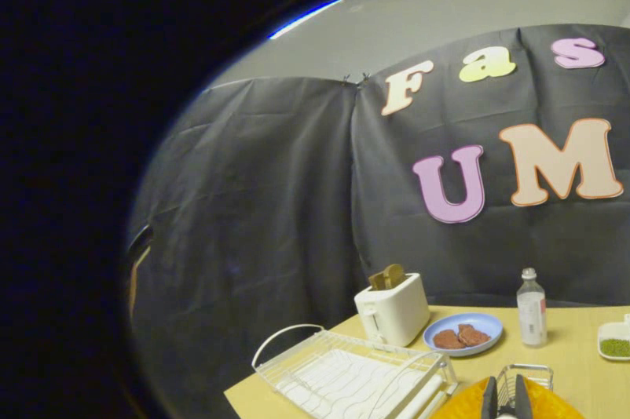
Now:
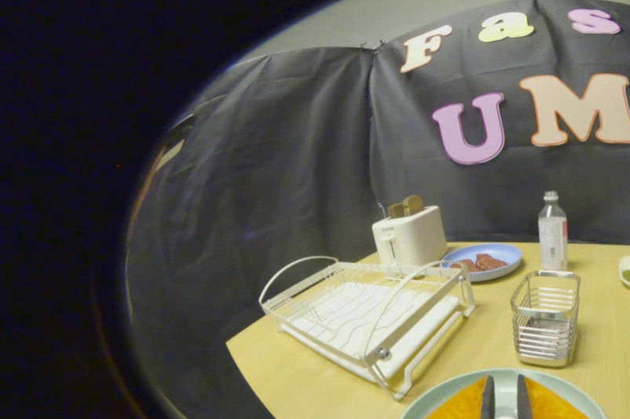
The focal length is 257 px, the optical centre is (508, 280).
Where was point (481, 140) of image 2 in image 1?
[461, 197]
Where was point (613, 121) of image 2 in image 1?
[594, 174]
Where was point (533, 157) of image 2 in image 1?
[515, 215]
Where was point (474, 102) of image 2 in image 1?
[454, 155]
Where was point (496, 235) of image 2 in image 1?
[478, 296]
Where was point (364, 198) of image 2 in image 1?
[347, 256]
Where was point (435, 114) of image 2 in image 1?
[416, 167]
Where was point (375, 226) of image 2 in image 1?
[358, 298]
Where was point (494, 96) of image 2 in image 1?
[474, 149]
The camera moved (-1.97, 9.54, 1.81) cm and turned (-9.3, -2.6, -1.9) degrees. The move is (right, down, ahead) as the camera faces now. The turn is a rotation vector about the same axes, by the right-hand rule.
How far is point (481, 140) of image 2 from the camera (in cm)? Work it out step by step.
Match in image 1: (461, 197)
Lens distortion: too large to triangulate
Estimated depth ≈ 77.2 cm
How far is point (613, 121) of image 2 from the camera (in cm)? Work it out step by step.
Match in image 1: (594, 174)
Lens distortion: too large to triangulate
Estimated depth ≈ 58.5 cm
